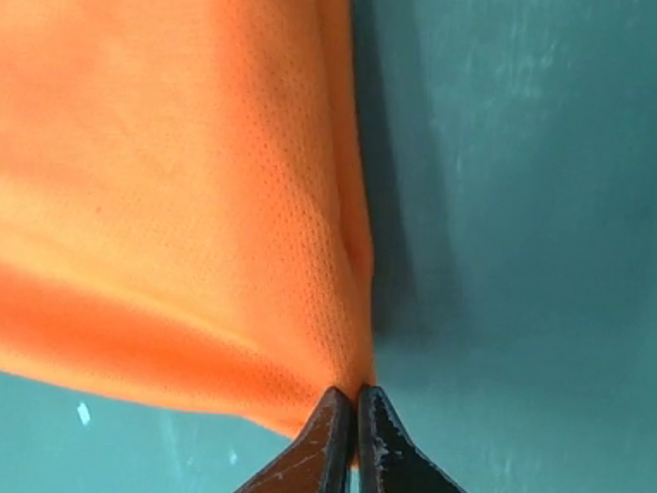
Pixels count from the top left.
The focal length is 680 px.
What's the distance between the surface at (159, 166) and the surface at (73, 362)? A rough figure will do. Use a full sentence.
The surface at (73, 362) lies at a distance from the surface at (159, 166) of about 0.06 metres.
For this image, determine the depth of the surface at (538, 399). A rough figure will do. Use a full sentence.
By my estimate, the surface at (538, 399) is 0.15 metres from the camera.
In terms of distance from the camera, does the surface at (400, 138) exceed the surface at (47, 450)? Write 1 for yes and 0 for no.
0
